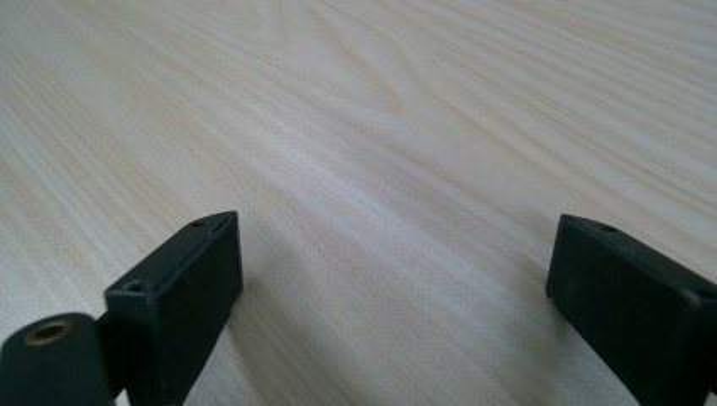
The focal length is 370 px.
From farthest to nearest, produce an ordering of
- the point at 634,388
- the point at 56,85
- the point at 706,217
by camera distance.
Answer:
the point at 56,85, the point at 706,217, the point at 634,388

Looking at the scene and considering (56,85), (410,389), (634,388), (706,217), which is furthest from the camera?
(56,85)

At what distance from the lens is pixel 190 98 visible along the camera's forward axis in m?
0.133

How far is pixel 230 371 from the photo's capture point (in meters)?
0.091

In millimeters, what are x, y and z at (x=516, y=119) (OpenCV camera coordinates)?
(56, -30, 128)

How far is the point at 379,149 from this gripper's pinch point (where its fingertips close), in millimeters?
28

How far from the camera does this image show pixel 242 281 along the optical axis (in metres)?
0.101

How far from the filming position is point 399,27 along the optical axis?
150 mm

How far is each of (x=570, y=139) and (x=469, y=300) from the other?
0.068m

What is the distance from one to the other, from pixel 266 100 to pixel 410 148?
0.179 ft

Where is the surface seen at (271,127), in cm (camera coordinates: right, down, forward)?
(-3.0, -2.6, 12.7)

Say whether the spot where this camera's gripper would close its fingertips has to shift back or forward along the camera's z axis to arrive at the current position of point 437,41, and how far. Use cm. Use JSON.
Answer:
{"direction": "forward", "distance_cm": 3.4}

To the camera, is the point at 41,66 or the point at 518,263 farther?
the point at 41,66

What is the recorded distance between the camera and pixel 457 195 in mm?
114

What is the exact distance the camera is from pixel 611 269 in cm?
6.8

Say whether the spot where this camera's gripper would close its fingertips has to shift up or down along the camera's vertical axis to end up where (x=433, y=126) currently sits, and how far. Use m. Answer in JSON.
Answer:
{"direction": "up", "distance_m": 0.035}

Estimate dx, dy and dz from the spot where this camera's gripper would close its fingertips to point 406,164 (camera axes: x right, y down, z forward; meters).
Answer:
(0.007, -0.021, 0.007)

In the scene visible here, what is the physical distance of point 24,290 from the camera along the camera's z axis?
0.331 ft

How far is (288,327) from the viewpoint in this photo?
0.096m

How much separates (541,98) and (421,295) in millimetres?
86

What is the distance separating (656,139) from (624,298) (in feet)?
0.289

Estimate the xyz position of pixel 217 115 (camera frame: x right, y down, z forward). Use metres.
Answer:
(-0.049, -0.031, 0.129)

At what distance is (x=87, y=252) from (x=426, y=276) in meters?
0.098

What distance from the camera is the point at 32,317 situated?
0.098 meters

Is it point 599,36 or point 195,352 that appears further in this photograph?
point 599,36

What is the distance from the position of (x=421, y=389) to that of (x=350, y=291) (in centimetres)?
3.0

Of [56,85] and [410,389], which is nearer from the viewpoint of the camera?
[410,389]
